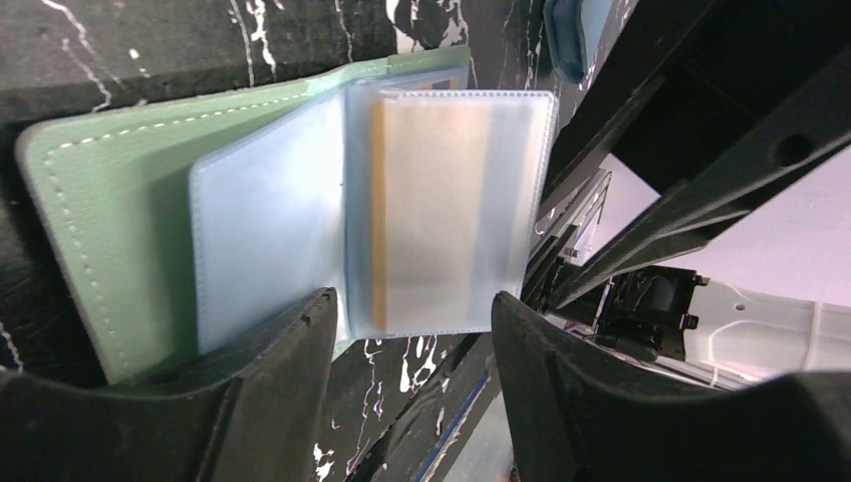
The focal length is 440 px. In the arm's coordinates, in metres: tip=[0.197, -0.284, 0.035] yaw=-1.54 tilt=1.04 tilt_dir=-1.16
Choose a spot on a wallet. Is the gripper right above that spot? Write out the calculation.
Wallet: pixel (104, 161)
Where the gripper would land: (390, 288)
Error right in the picture ≈ -0.066 m
Error up in the picture ≈ 0.066 m
Picture right, in the arm's axes = (cos(yaw), sin(yaw)) = (cos(-1.54), sin(-1.54)) = (0.031, -1.000)
Picture up, in the arm's axes = (-sin(yaw), cos(yaw)) = (1.000, 0.031)
Move = error right × picture right + error up × picture up = -0.066 × (0.031, -1.000) + 0.066 × (1.000, 0.031) = (0.064, 0.068) m
Goal = tip + move = (0.197, -0.284) + (0.064, 0.068) = (0.261, -0.216) m
Distance to move = √(0.064² + 0.068²) = 0.093 m
Lined up (within 0.02 m)? 0.093 ≥ 0.02, so no
